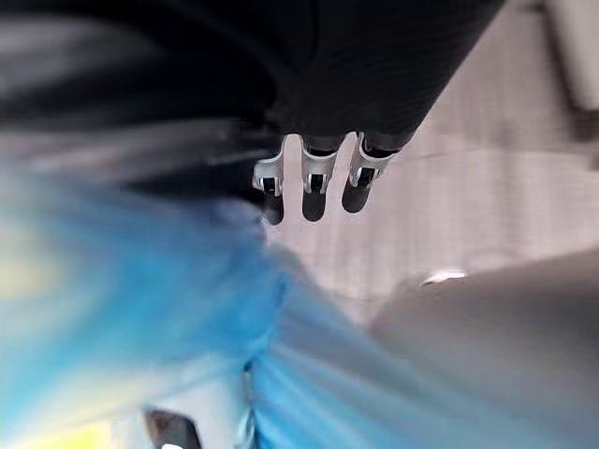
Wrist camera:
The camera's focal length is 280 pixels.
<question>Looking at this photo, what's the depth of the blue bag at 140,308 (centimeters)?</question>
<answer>Close to 5.4 cm.</answer>
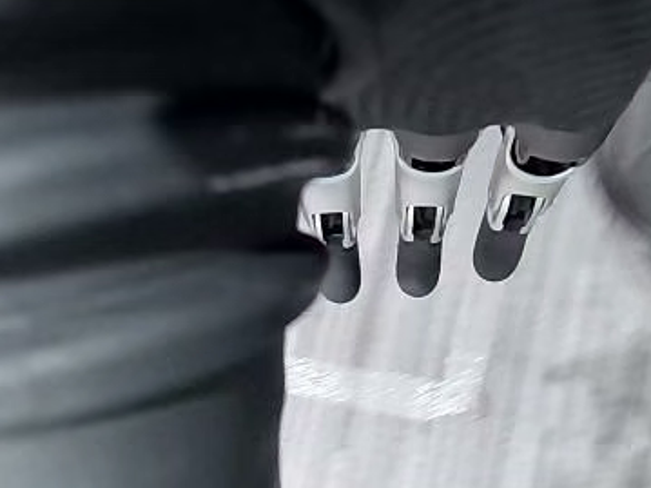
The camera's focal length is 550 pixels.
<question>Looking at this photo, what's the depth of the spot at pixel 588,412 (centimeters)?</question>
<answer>Close to 55.3 cm.</answer>
